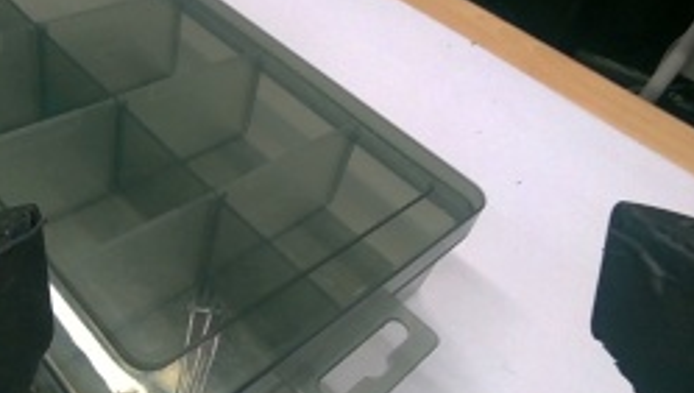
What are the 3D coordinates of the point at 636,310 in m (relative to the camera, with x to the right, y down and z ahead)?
(0.038, 0.015, 0.087)

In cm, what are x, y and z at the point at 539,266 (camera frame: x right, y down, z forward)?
(7.4, 2.7, 24.9)

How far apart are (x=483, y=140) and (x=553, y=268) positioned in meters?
0.078

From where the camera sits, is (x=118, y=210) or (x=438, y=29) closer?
(x=118, y=210)

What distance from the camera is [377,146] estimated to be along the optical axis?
20.2 cm

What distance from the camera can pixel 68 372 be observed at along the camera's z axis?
0.109 metres

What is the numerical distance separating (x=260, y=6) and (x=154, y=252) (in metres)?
0.217

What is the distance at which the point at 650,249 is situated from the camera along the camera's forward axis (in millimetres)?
85

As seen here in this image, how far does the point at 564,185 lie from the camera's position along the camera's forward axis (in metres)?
0.294

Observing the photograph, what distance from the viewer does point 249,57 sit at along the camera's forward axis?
0.721ft

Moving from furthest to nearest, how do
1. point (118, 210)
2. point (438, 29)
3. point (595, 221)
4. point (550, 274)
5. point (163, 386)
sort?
point (438, 29)
point (595, 221)
point (550, 274)
point (118, 210)
point (163, 386)

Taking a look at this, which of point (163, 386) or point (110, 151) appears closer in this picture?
point (163, 386)

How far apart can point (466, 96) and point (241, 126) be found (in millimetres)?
137

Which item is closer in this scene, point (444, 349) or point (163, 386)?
point (163, 386)

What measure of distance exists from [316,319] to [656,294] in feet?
0.242

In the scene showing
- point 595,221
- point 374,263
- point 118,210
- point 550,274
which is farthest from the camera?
point 595,221

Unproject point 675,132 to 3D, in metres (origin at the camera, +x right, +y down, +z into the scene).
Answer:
(0.204, -0.040, 0.408)

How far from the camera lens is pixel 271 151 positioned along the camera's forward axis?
24.4 centimetres

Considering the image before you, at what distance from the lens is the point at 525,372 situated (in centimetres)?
21.0

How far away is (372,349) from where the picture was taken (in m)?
0.155

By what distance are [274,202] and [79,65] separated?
82 millimetres

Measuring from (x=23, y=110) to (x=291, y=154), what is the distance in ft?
0.356

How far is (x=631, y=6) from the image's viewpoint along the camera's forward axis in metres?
1.829
